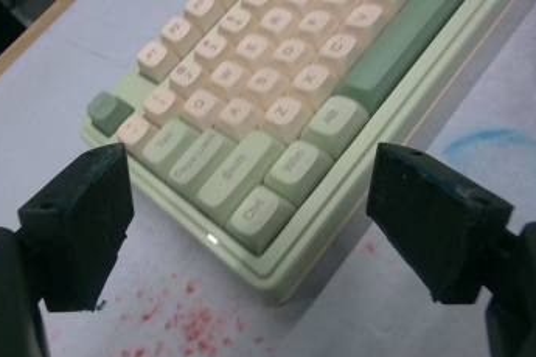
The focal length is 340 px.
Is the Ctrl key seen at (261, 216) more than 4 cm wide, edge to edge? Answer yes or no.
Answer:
no
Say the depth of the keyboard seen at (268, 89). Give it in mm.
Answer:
Approximately 145 mm.
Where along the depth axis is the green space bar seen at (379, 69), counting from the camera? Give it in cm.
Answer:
About 13.1 cm.
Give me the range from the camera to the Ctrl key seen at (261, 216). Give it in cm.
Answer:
Somewhere near 12.0 cm.
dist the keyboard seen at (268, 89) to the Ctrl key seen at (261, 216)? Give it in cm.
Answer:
Best guess: 5.9 cm.
